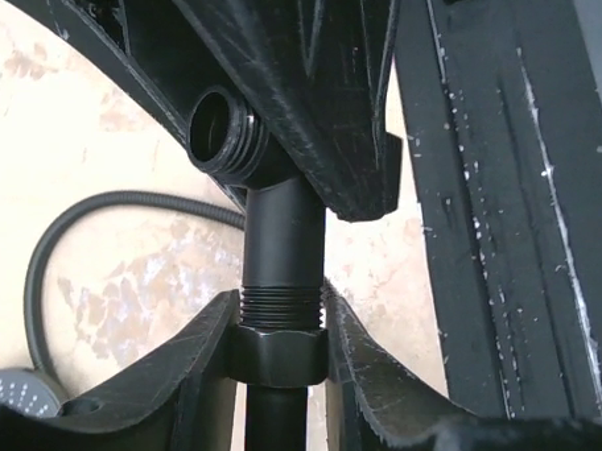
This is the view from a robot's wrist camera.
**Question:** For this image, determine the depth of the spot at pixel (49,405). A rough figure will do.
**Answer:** Estimated at 417 mm.

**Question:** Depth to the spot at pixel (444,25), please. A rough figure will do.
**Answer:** The depth is 445 mm.

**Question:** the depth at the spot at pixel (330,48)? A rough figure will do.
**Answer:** Depth: 113 mm.

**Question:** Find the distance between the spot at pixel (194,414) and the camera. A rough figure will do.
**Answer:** Looks like 82 mm.

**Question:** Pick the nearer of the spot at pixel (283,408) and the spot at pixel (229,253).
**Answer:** the spot at pixel (283,408)

